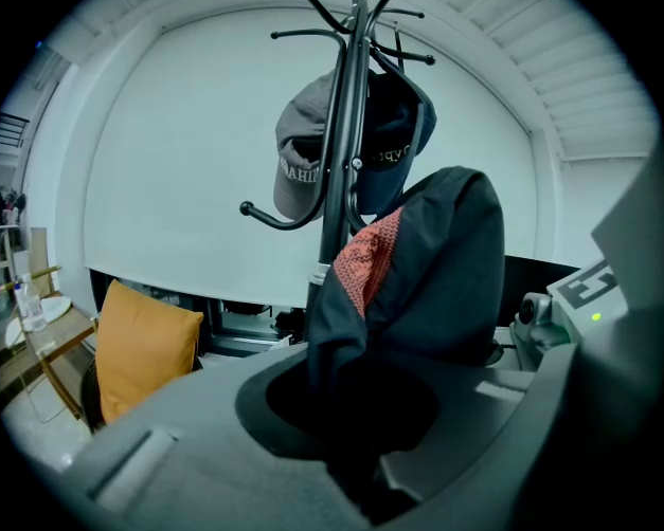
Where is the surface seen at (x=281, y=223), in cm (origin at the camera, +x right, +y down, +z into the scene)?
(-6.4, -5.3, 19.4)

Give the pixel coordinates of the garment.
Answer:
[437, 272]

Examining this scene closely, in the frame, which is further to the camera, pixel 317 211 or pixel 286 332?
pixel 286 332

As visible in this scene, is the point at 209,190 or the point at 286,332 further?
the point at 286,332

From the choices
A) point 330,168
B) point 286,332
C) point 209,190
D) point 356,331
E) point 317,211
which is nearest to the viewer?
point 356,331

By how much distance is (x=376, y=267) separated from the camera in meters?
0.094

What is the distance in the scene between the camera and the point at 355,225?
0.496 ft

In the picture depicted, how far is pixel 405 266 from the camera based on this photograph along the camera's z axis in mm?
90

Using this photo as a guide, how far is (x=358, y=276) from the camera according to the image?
0.088 m

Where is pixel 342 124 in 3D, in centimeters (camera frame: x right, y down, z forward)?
(1.2, -16.1, 14.6)

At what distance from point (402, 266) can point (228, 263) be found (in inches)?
23.03

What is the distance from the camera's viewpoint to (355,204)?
0.151m

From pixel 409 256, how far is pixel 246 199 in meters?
0.562

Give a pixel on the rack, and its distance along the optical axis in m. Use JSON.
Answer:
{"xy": [341, 177], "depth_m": 0.154}

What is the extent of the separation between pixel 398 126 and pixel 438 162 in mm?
631

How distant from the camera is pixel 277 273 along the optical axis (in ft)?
1.787

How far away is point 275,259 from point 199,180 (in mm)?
416

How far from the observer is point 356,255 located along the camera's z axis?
0.090 metres

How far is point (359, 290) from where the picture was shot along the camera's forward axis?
8.6 centimetres
